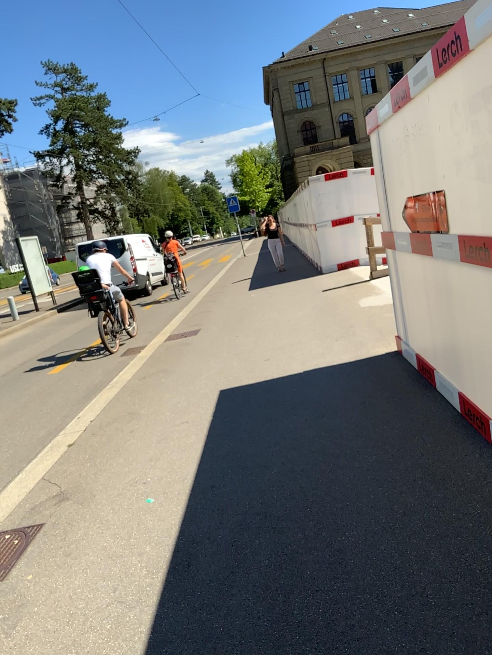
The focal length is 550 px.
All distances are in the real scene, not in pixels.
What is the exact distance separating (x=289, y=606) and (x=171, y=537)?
853 millimetres

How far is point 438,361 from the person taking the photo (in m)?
3.69

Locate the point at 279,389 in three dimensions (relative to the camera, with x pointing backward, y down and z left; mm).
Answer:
(-4715, 543, -277)

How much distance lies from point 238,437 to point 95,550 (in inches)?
51.8

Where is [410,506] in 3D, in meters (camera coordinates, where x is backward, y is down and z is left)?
(-2.56, 0.84, -0.76)

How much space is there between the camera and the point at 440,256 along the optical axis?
321cm

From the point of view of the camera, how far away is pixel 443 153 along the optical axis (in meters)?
2.92

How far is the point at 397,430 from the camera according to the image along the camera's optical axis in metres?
3.43

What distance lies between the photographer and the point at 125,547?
108 inches

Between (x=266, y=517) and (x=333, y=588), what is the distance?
2.14ft

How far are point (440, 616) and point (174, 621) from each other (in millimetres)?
992

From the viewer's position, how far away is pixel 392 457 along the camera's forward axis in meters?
3.06

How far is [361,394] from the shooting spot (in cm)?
419

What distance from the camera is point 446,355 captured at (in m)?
3.51

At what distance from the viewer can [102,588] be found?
2.44 m

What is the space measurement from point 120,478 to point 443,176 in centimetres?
271

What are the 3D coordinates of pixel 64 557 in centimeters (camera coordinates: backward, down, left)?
(-277, 117, 92)

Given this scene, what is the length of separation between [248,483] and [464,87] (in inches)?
89.9
